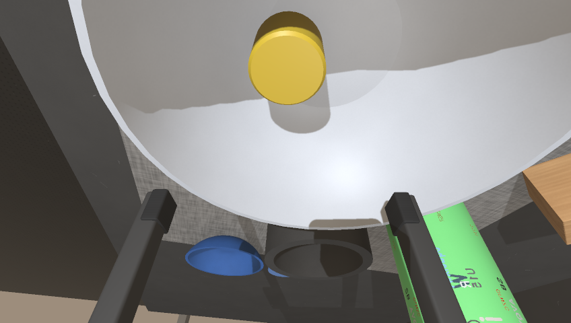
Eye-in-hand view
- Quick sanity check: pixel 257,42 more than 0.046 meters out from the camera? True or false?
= true
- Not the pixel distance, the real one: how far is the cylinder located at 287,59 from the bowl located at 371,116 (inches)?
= 2.8
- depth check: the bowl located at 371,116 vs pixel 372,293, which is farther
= pixel 372,293
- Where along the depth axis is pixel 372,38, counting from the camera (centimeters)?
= 11.8
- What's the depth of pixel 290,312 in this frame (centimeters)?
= 57.1
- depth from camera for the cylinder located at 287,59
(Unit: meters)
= 0.100
